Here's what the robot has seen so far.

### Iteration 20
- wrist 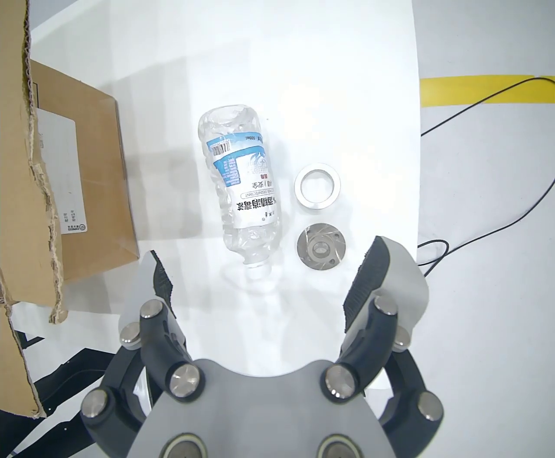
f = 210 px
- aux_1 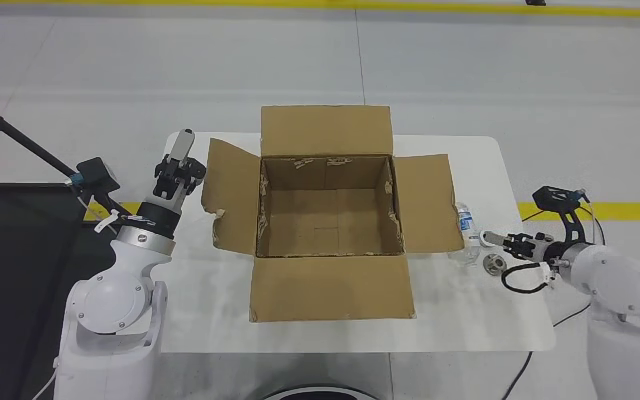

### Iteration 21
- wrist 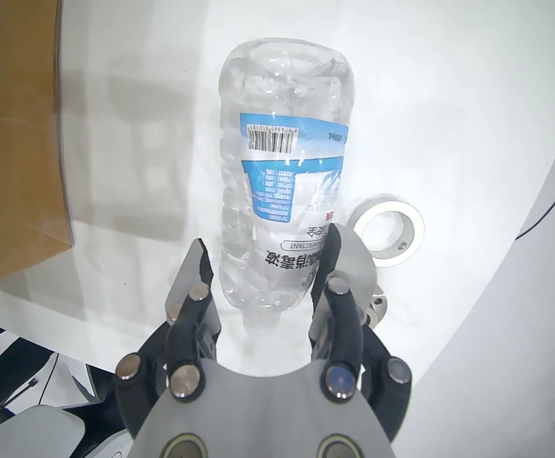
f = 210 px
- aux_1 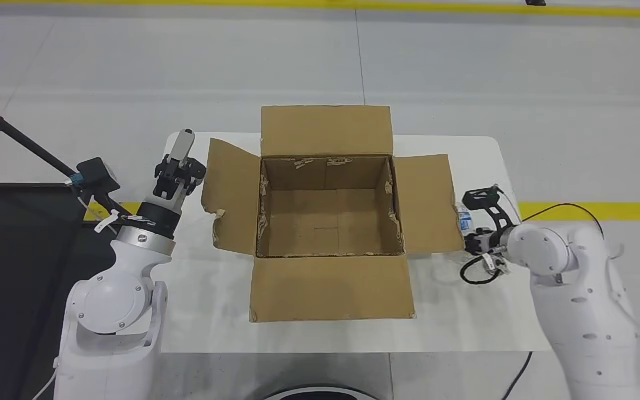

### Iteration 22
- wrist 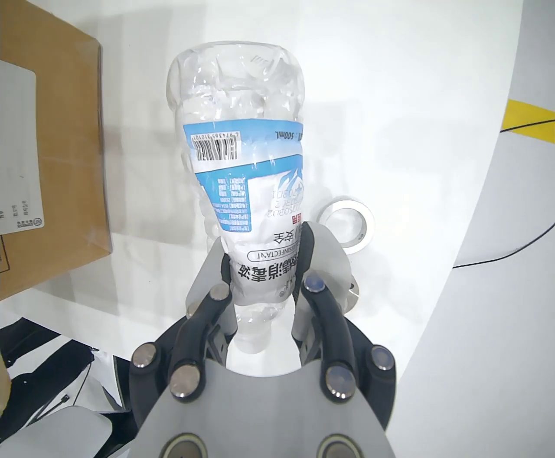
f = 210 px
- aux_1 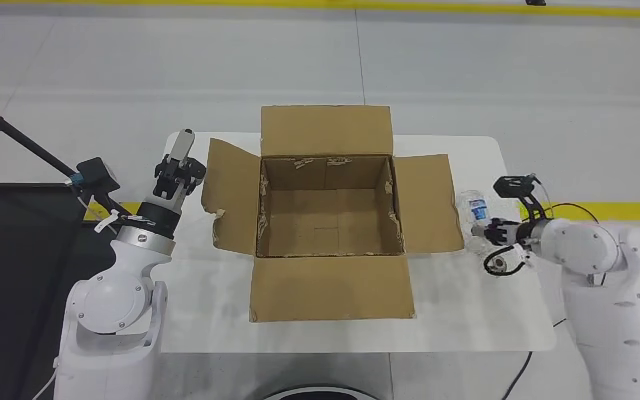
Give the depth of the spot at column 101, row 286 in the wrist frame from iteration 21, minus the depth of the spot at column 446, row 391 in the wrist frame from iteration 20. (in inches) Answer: -21.3
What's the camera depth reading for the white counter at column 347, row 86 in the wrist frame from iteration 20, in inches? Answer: 8.8
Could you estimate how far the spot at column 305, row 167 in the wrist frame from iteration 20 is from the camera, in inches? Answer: 9.3
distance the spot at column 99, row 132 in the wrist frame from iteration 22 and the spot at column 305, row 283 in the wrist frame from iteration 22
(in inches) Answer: 11.0
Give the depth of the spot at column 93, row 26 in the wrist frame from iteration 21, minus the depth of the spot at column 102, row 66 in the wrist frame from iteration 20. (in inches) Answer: -5.9
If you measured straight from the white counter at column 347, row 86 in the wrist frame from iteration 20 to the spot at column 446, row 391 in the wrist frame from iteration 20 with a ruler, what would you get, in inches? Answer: 43.6
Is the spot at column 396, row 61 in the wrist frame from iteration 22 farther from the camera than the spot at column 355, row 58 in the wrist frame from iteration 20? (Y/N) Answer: N
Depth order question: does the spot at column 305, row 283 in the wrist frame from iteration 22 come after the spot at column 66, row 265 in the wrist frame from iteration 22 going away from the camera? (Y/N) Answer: N
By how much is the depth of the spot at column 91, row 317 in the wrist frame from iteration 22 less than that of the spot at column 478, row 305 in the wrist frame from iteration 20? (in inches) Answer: 15.6
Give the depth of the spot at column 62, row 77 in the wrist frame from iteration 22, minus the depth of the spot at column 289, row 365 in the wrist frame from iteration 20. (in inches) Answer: -4.9
